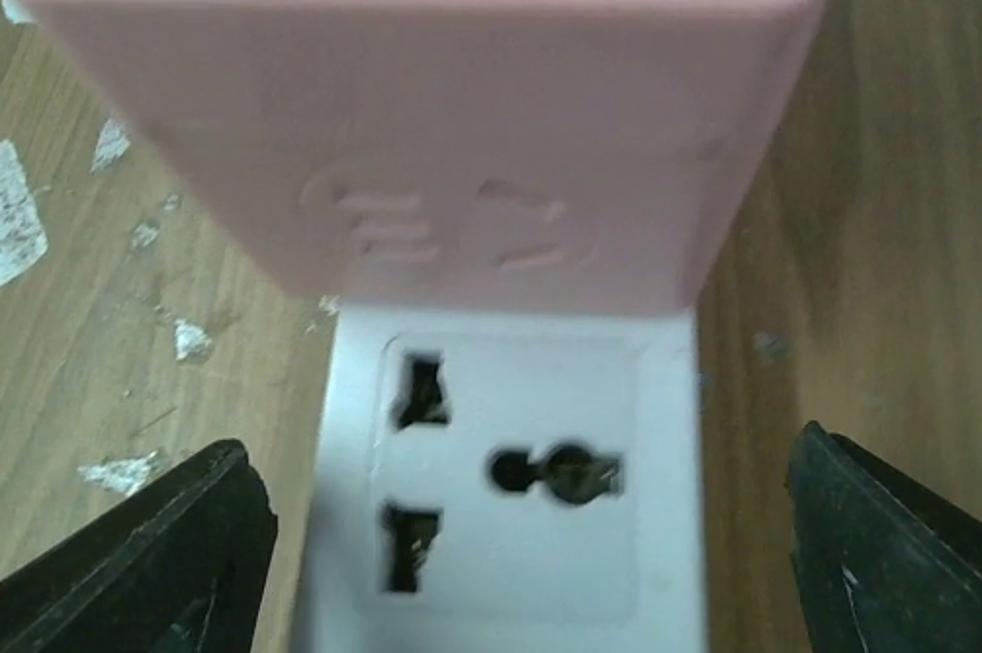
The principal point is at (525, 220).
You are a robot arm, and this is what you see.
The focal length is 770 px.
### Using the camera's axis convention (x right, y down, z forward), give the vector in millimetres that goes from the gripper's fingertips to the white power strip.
(-3, 2, -5)

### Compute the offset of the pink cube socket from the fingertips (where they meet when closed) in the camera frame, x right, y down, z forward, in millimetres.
(-5, -46, -45)

